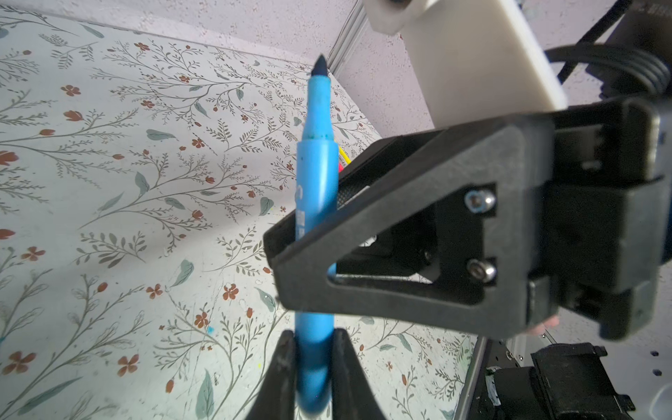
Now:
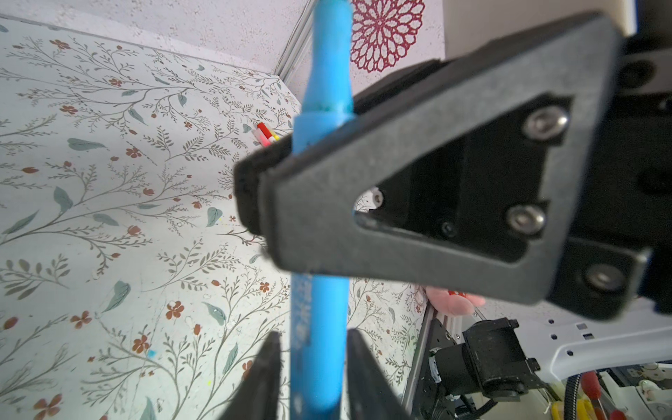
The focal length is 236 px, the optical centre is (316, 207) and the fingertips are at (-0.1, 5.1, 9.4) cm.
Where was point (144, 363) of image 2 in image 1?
[204, 338]
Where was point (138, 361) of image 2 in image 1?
[199, 335]
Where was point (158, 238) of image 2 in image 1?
[217, 223]
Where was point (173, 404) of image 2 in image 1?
[227, 380]
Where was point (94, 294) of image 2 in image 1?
[165, 269]
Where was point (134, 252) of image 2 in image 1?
[197, 234]
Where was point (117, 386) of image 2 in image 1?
[181, 355]
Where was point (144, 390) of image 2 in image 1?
[203, 363]
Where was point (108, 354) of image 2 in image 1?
[175, 325]
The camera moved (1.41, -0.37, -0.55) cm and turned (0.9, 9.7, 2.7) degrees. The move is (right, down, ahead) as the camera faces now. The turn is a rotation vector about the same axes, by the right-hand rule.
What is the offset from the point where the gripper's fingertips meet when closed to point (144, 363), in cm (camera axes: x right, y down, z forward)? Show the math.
Match in image 1: (204, 338)
Lens distortion: small
Without the rotation = (204, 338) rotated by (-0.9, -9.7, -2.7) degrees = (156, 363)
Shift in x = 156 - 144 = 12 px
Pixels from centre = 156 - 316 = -160 px
Depth = (focal length · move right - pixels from centre · move ahead) / shift = (236 · 1.41 - (-160) · (-0.55)) / 12 = (332.76 - 88) / 12 = 244.76 / 12 = 20.4 cm
Right of the camera ≈ -14.9 cm
Down from the camera ≈ 12.7 cm
Offset = (right, down, depth) - fingertips = (-14.9, 12.7, 20.4) - (-0.1, 5.1, 9.4) = (-14.8, 7.6, 11.0) cm
Would the fingertips close on that exact spot? no
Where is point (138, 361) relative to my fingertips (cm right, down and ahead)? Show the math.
Match in image 1: (199, 335)
Lens distortion: small
Without the rotation = (199, 335) rotated by (-0.9, -9.7, -2.7) degrees = (150, 361)
Shift in x = 150 - 138 = 12 px
Pixels from centre = 150 - 316 = -166 px
Depth = (focal length · move right - pixels from centre · move ahead) / shift = (236 · 1.41 - (-166) · (-0.55)) / 12 = (332.76 - 91.3) / 12 = 241.46 / 12 = 20.1 cm
Right of the camera ≈ -15.2 cm
Down from the camera ≈ 12.3 cm
Offset = (right, down, depth) - fingertips = (-15.2, 12.3, 20.1) - (-0.1, 5.1, 9.4) = (-15.1, 7.2, 10.7) cm
Would the fingertips close on that exact spot? no
